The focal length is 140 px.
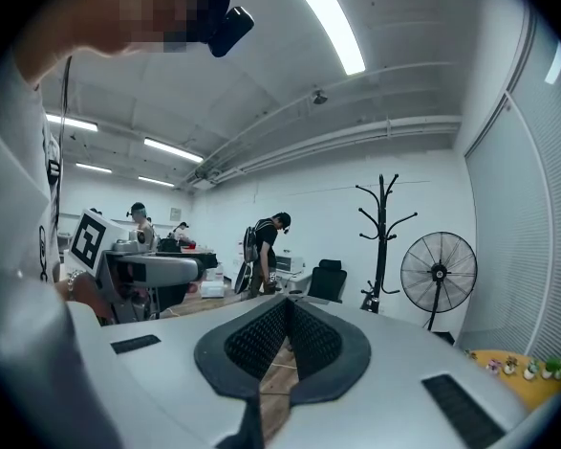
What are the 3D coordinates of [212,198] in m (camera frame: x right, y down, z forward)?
(-2.311, -0.869, 4.636)

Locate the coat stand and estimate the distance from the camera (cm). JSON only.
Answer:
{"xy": [385, 234], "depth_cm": 71.0}

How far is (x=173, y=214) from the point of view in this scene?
5232 millimetres

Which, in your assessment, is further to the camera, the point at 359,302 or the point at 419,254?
the point at 359,302

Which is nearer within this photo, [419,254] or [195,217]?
[419,254]

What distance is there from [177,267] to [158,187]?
22.516ft

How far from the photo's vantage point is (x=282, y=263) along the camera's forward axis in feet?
7.310

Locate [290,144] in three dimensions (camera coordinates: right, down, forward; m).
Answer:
(0.170, -1.541, 2.538)

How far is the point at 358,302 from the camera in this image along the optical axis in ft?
5.860

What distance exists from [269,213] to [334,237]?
55.77 inches

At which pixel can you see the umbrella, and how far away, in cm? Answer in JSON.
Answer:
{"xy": [371, 301], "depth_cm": 73.7}

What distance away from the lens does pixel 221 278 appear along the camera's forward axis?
3.586 metres

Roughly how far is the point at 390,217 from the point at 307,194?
4.574 feet

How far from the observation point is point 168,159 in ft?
12.080

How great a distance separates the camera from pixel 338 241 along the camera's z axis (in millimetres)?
2072

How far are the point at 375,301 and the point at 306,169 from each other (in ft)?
7.843

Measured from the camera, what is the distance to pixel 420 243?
3.343 ft

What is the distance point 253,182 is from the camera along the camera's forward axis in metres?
3.430

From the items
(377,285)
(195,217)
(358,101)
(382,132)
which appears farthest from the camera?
(195,217)
